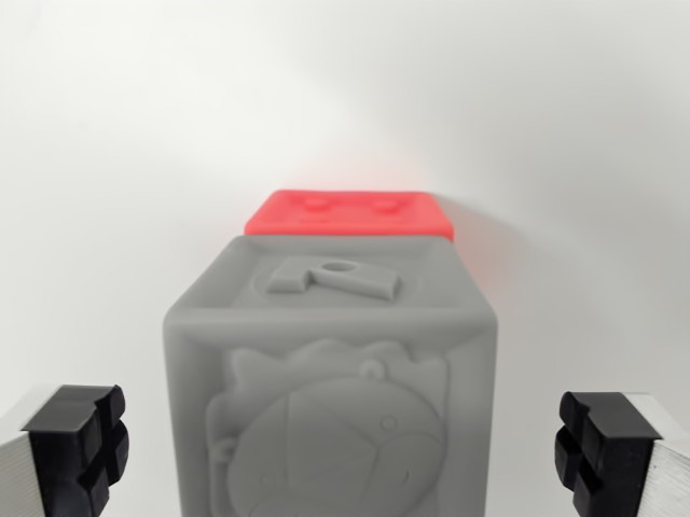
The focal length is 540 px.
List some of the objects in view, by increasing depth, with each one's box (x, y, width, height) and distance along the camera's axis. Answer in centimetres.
1. gray rubber block: [164, 236, 333, 281]; 9.4 cm
2. red rubber block: [245, 190, 209, 50]; 16.0 cm

